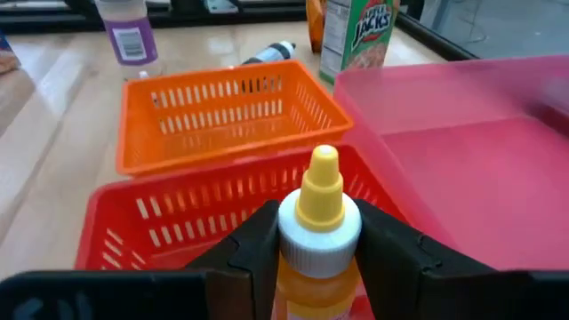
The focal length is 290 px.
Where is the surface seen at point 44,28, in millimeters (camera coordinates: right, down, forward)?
(-375, -207, 441)

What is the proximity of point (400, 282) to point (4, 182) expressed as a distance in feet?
0.959

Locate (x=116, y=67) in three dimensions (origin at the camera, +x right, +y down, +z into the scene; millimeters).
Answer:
(-223, -124, 373)

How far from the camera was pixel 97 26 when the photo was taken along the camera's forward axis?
45.4 centimetres

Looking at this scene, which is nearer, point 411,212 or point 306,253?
point 306,253

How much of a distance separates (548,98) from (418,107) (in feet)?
0.476

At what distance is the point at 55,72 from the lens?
35.6 centimetres

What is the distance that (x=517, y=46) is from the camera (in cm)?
270.9

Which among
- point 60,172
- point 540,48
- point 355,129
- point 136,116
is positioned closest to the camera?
point 355,129

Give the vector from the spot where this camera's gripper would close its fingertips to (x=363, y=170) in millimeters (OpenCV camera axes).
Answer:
(34, -14, 62)

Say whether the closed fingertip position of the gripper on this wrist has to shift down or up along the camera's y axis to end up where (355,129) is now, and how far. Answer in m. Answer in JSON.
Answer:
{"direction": "up", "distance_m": 0.040}

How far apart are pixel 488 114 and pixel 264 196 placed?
0.872 ft

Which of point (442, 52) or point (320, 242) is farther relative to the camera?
point (442, 52)

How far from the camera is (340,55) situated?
12.70 inches

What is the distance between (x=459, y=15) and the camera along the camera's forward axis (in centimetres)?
314.0

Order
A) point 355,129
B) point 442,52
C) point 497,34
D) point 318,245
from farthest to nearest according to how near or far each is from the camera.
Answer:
point 497,34 → point 442,52 → point 355,129 → point 318,245

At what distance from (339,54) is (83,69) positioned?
1.052 feet

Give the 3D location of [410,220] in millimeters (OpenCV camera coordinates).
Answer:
(60, 28, 140)

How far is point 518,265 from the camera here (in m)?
0.187

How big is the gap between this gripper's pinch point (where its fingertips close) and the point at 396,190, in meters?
0.063

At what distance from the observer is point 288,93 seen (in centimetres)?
27.6

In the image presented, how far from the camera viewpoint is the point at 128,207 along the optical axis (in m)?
0.156

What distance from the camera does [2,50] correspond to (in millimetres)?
338

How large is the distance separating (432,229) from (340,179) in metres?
0.076

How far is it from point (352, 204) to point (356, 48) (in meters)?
0.271

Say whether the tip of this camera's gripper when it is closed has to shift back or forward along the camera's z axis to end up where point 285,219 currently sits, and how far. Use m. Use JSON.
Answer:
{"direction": "back", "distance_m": 0.018}

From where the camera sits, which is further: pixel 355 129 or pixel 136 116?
pixel 136 116
